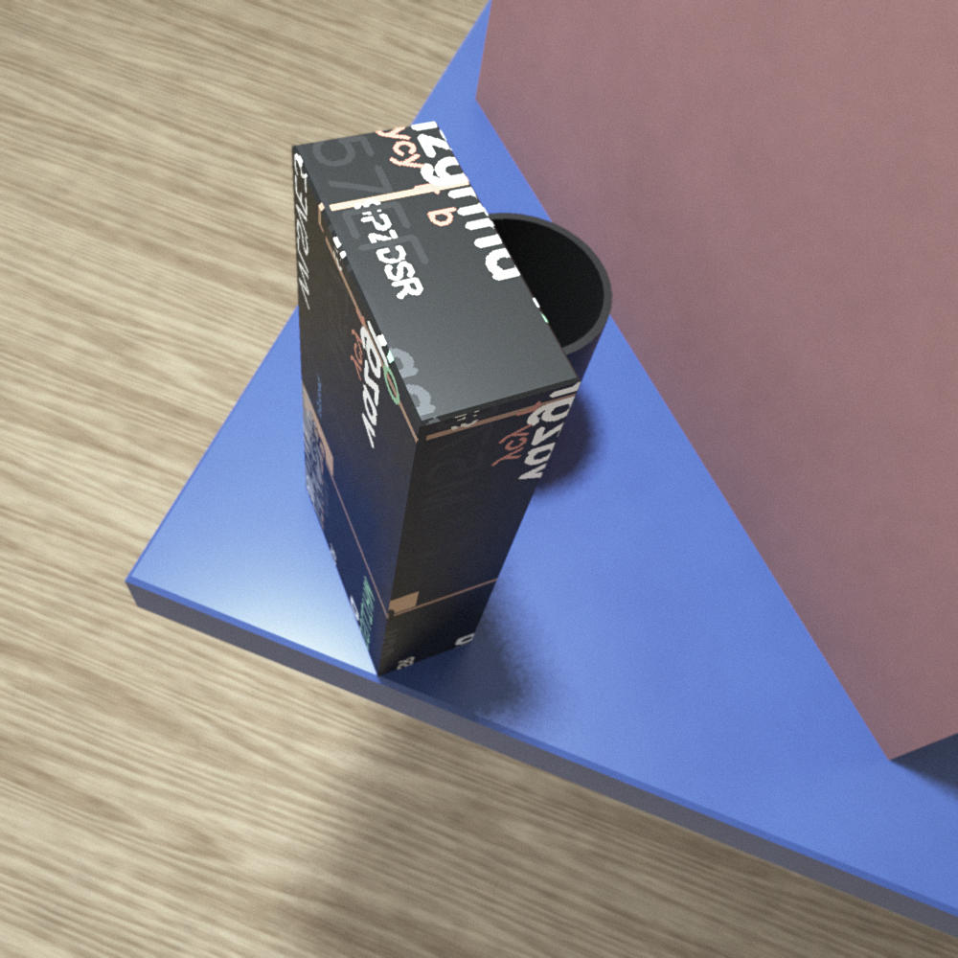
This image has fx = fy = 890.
Q1. How far away from the viewer does the surface at column 660, row 291 sit, in centimeters?
A1. 38.0

Q2. I want to know how far the surface at column 765, row 564 is from the box at column 417, row 385. Use centimeters.
A2. 23.6

Q3. How far off is the surface at column 660, row 291 from the surface at column 329, row 150, in centimeters?
A3. 20.4

